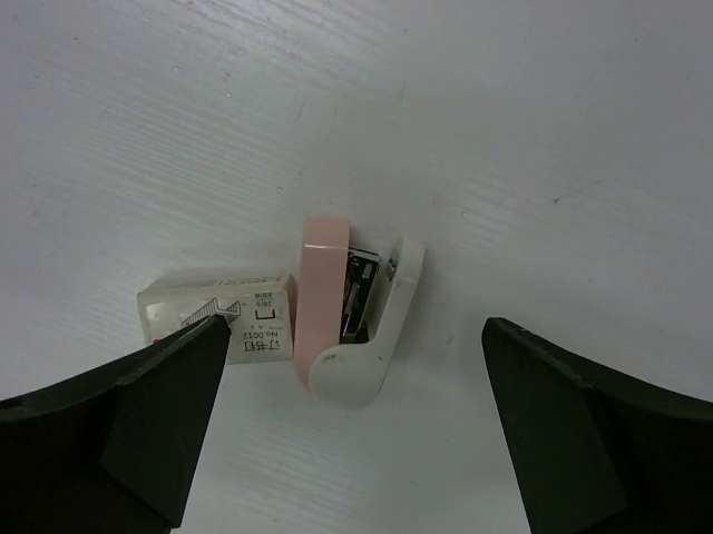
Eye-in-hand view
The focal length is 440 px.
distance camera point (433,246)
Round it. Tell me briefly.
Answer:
About 17cm.
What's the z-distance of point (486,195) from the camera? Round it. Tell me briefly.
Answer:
Depth: 17cm.
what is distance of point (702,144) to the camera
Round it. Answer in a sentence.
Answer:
Point (702,144) sits about 17cm away.
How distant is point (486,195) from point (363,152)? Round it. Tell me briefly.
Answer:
Roughly 5cm in a straight line.
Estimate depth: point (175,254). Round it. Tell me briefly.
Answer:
About 17cm.
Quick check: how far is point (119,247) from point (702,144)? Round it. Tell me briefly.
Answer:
Just about 22cm.
